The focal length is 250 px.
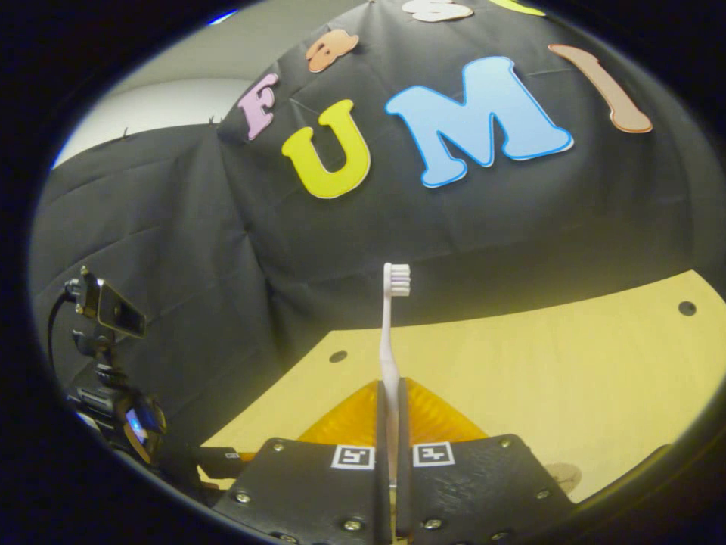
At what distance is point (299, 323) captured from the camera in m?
1.05

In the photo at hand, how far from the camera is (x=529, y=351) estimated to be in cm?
35.1

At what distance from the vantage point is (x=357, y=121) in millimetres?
575

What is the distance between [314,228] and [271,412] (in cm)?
64.5

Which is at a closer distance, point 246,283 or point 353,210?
point 353,210

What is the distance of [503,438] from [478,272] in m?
0.55

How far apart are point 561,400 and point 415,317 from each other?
53.2 centimetres

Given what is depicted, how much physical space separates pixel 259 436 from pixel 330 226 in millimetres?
693

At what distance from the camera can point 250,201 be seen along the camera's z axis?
964mm

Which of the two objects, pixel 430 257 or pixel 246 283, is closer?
pixel 430 257

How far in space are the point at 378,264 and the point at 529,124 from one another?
590mm

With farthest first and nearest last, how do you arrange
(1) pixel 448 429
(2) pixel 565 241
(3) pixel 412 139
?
(3) pixel 412 139, (2) pixel 565 241, (1) pixel 448 429

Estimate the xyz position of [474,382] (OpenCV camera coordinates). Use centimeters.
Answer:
(18.7, 21.5, 34.5)

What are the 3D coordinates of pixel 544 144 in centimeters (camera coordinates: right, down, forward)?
(35.3, -30.1, 31.9)

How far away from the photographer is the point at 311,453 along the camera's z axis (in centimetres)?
6.2

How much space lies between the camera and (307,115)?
0.66m

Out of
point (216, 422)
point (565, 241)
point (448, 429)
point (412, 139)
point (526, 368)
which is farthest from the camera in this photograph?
point (216, 422)

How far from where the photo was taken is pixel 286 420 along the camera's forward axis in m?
0.39

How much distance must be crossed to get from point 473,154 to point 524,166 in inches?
4.64

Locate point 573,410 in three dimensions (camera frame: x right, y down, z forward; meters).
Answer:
(0.275, 0.211, 0.177)

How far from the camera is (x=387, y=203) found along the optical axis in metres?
0.63

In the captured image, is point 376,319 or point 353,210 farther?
point 376,319

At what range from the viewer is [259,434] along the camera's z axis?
0.36m
